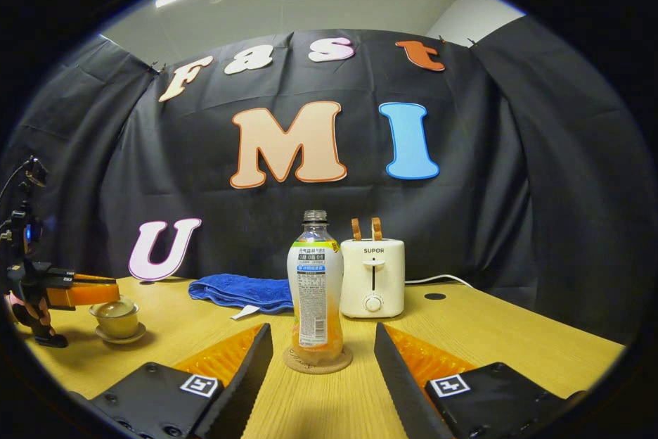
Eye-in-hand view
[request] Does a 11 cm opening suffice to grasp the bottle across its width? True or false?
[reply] true
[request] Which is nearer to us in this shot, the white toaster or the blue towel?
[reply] the white toaster
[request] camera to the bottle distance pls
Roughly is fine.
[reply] approx. 22 cm
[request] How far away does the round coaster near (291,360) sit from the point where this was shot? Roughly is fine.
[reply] approx. 26 cm
